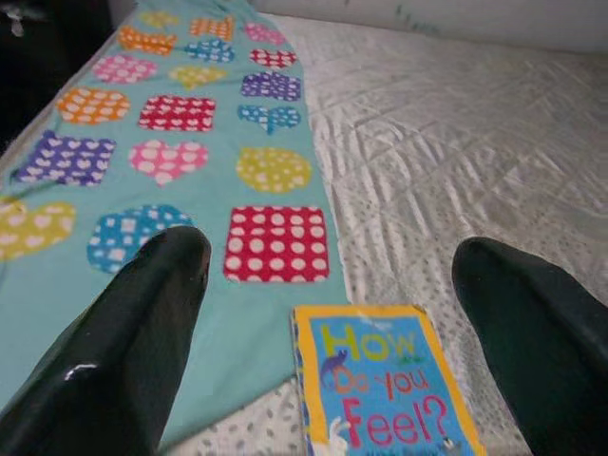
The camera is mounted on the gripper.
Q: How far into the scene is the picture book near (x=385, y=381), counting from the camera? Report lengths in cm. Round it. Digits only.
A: 40
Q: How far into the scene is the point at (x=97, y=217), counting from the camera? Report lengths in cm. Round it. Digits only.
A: 52
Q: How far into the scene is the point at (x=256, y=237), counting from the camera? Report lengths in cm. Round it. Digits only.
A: 53
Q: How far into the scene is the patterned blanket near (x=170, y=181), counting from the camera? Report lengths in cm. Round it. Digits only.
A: 59
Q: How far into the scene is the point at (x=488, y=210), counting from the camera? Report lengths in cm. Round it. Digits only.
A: 65
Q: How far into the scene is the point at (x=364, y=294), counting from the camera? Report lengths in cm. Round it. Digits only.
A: 49
